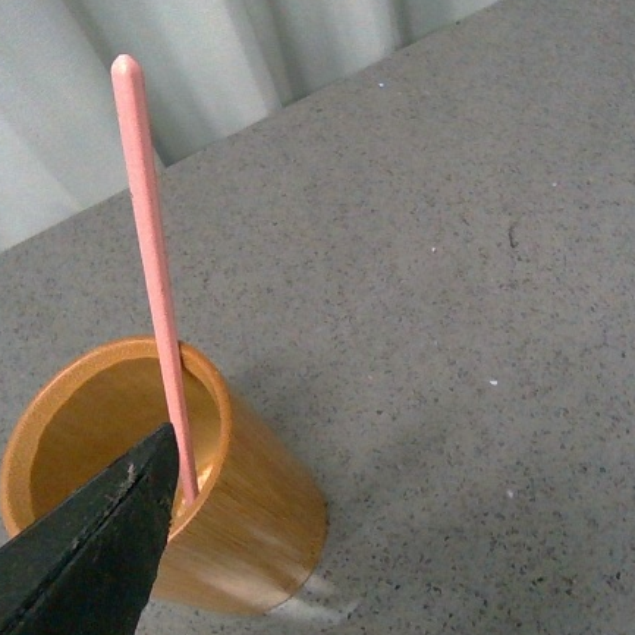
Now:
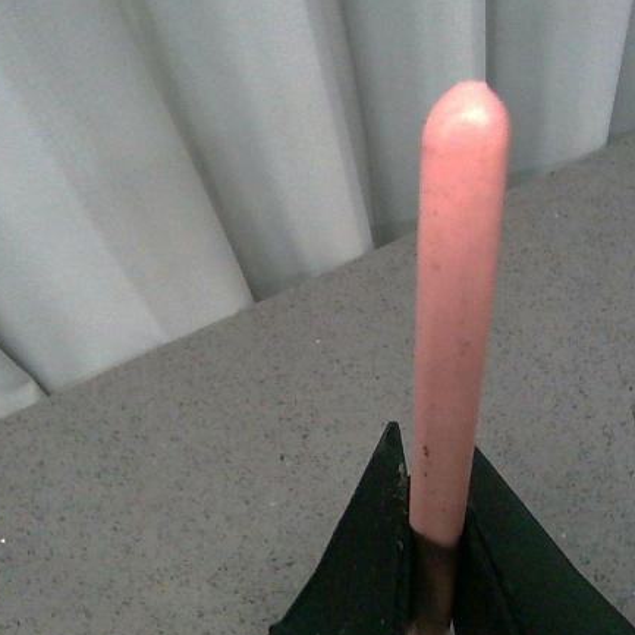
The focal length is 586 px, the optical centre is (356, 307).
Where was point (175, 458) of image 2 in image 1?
[86, 310]
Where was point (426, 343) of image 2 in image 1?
moved
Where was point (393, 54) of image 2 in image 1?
out of view
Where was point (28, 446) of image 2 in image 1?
out of view
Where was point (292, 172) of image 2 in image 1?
[181, 27]
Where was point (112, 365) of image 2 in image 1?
[29, 237]
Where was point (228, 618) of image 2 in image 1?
hidden
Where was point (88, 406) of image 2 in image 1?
[6, 273]
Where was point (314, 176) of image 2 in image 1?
[203, 30]
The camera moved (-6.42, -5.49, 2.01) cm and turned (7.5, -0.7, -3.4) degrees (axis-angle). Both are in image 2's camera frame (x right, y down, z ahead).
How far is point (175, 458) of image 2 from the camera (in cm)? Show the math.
In image 1: (86, 310)
Lens distortion: small
Without the rotation = (86, 310) rotated by (-7.5, 0.7, 3.4) degrees = (91, 371)
Shift in y = 371 − 458 = -87 px
Pixels from centre = 371 − 307 = 64 px
Depth = (focal length × move down − pixels from centre × move ahead) / shift = (586 × (-5.49) − 64 × 2.01) / (-87) = (-3217.14 − 128.64) / (-87) = -3345.78 / (-87) = 38.5 cm
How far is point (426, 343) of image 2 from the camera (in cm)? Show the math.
In image 1: it moved, so can't triangulate
Depth by eye ≈ 6.5 cm
